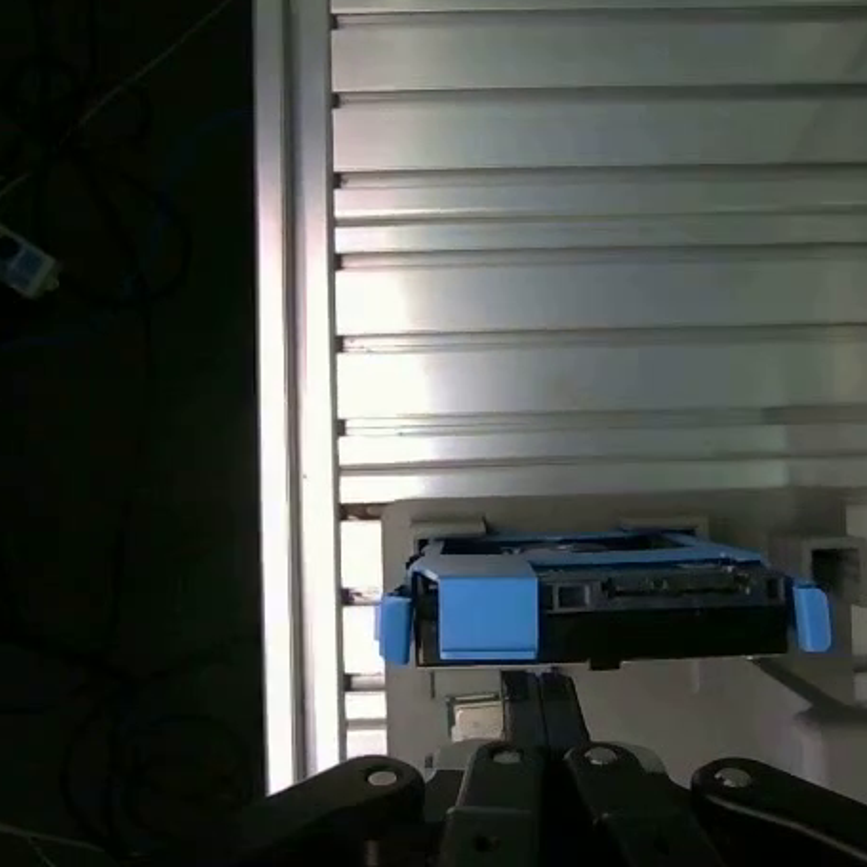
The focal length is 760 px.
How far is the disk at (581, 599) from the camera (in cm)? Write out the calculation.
Real size ≈ 11.0 cm
Edge pixels: (383, 599), (799, 599)
Apparent size = 799 − 383 = 416 px
Depth = focal length × real size ÷ apparent size = 760 × 11.0 ÷ 416 = 20.1 cm
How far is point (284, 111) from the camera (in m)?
0.359
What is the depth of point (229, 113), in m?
1.197
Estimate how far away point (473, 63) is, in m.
0.364
